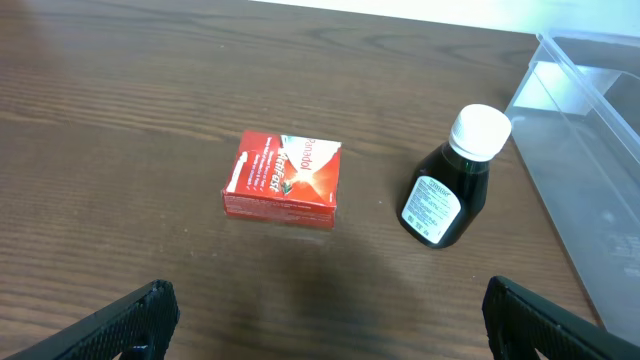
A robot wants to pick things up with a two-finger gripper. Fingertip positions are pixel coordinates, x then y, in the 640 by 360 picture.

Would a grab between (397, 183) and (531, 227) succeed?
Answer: No

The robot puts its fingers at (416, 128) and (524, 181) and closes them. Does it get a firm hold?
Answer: Yes

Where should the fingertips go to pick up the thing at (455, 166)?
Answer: [[406, 144], [525, 178]]

